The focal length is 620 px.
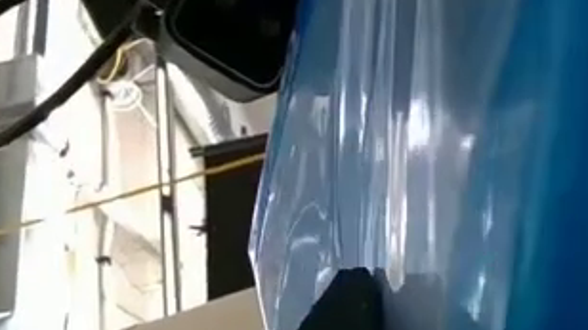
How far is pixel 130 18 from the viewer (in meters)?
0.222

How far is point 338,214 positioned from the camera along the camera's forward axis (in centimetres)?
12.5

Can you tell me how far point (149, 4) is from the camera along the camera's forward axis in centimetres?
21.9

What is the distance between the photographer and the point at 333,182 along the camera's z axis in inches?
5.15

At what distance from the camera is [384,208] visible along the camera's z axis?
96mm

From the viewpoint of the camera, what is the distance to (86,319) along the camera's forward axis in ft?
10.272

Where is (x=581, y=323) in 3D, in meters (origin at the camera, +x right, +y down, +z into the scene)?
(0.025, 0.014, 0.053)

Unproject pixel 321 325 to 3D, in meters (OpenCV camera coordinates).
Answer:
(0.004, 0.021, 0.080)

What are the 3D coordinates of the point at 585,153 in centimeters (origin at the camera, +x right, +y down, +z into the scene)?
(2.5, -0.1, 5.3)

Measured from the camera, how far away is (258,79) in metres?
0.224

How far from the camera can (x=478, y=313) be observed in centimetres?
5.9

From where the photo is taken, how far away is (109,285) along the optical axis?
3213 millimetres
